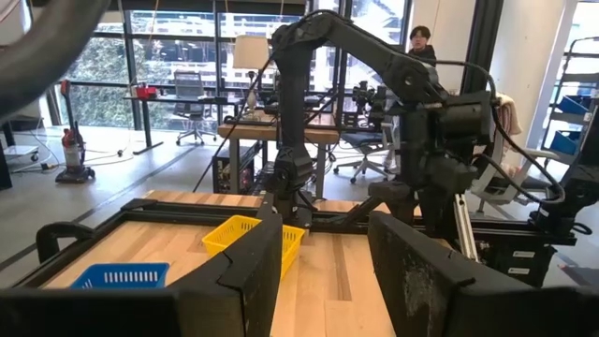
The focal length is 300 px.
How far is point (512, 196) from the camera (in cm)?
200.4
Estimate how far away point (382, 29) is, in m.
3.895
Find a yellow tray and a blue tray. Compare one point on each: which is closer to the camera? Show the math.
Yellow tray: at (231, 229), depth ~ 59.2 cm
Blue tray: at (105, 275), depth ~ 43.0 cm
Compare the depths: 43.0 < 59.2
Closer to the camera: blue tray
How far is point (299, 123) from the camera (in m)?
0.614
